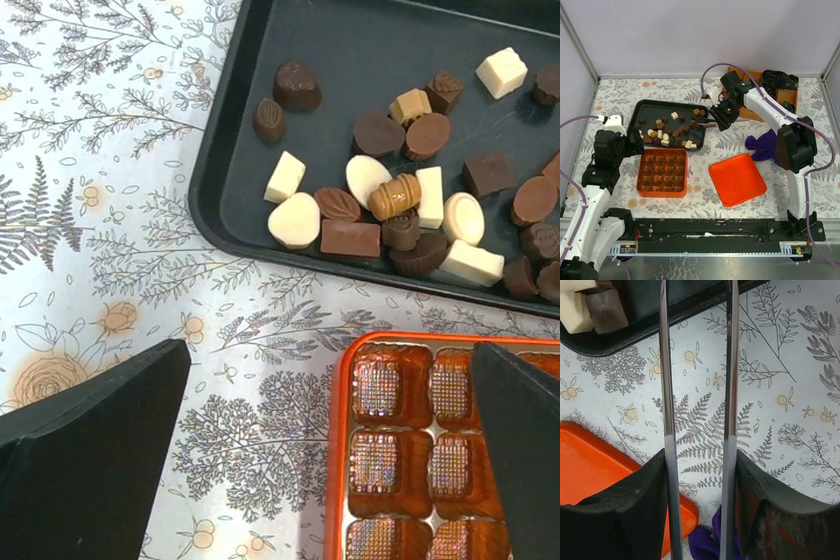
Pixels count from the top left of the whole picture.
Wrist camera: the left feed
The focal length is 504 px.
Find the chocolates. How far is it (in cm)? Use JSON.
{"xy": [430, 196], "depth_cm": 31.5}
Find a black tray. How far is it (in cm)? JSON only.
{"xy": [355, 35], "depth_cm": 36.3}
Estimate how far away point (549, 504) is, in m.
0.097
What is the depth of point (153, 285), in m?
0.307
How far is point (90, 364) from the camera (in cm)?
29.2
